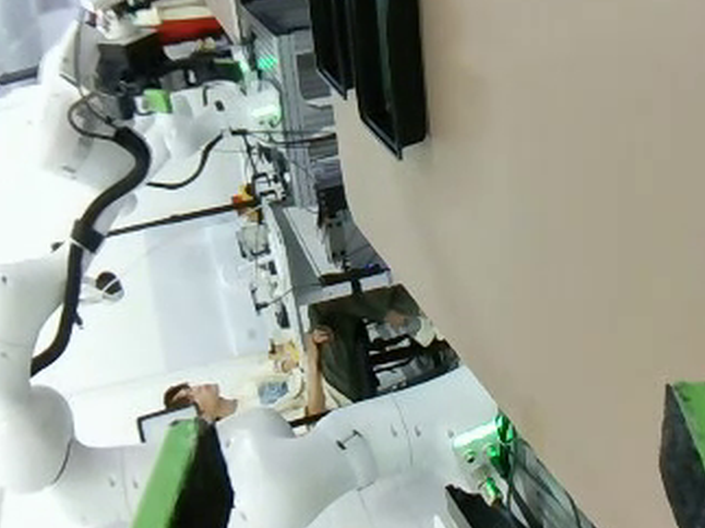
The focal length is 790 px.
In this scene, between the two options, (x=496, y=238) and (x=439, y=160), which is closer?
(x=496, y=238)

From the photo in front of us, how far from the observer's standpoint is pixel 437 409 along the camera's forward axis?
1068 mm

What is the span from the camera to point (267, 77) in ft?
8.804

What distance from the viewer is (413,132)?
0.696 meters

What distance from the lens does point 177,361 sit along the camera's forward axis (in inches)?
109.45

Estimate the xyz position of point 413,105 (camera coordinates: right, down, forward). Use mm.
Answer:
(52, -139, 683)

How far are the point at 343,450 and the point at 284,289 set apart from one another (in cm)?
171.8

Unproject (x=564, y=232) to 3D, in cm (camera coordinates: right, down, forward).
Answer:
(13.1, -1.9, 47.6)

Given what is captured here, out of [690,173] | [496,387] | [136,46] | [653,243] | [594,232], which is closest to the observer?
[690,173]

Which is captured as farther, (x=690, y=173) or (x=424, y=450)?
(x=424, y=450)

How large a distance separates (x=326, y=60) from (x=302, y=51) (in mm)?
1562

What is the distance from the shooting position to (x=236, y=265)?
9.370ft

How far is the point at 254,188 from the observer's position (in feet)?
9.840

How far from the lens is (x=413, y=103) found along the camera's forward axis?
683mm

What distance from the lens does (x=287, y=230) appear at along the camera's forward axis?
2897mm

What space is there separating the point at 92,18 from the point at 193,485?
82.2 centimetres

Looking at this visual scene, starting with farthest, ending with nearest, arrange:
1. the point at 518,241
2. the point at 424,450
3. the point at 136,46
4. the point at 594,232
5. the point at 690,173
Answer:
the point at 424,450
the point at 136,46
the point at 518,241
the point at 594,232
the point at 690,173

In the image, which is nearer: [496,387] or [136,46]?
[496,387]

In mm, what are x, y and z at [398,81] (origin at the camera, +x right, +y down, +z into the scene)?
(38, -157, 671)

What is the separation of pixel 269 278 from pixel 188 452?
8.682ft

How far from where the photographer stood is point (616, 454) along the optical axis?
0.471 metres

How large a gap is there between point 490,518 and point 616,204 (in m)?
0.897

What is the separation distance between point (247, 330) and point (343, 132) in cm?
182.2
